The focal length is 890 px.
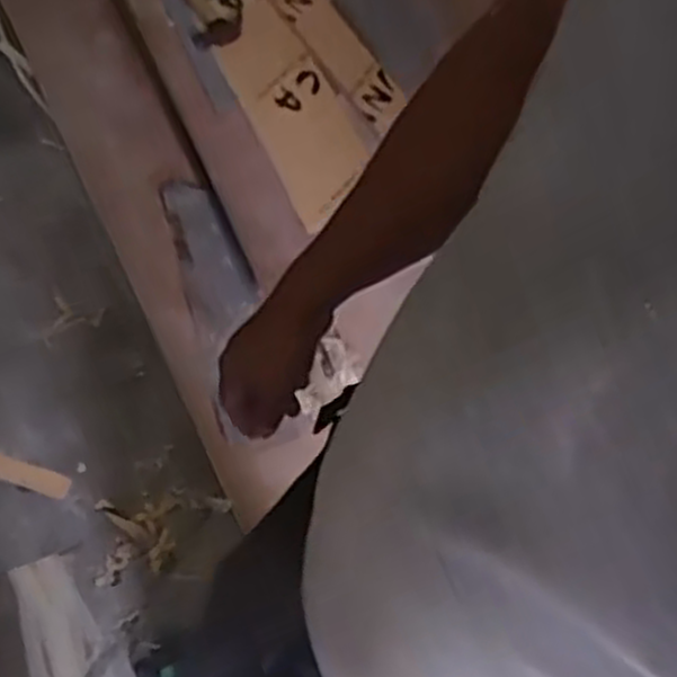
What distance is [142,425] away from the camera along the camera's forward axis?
1.551m

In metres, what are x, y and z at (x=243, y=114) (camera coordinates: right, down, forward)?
(-0.187, -0.415, 1.828)

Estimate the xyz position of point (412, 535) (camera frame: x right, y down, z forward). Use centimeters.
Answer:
(2.8, 7.6, 33.3)

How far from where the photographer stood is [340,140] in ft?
5.983

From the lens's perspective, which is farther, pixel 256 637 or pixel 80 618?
pixel 80 618

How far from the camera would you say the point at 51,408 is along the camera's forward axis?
1546 millimetres

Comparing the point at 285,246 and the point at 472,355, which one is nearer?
the point at 472,355

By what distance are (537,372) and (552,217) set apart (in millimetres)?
44

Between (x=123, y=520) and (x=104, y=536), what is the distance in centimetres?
4.1

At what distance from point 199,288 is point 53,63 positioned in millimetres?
695

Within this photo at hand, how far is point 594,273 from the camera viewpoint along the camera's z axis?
254 mm

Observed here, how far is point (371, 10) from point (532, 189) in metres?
1.878

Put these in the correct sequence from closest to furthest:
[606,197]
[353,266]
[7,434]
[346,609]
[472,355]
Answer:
1. [606,197]
2. [472,355]
3. [346,609]
4. [353,266]
5. [7,434]

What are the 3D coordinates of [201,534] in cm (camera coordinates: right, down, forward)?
(-22.8, 32.4, 142.1)

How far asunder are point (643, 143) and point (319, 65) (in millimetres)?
1754

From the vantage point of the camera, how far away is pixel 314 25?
6.538ft

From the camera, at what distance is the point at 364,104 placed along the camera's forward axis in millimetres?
1878

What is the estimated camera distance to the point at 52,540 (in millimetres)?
1399

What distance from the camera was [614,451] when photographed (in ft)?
0.808

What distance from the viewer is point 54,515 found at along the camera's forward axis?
55.92 inches

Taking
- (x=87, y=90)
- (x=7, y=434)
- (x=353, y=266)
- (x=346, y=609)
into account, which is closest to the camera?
(x=346, y=609)

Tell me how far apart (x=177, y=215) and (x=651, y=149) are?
1.547m

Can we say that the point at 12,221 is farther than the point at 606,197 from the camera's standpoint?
Yes
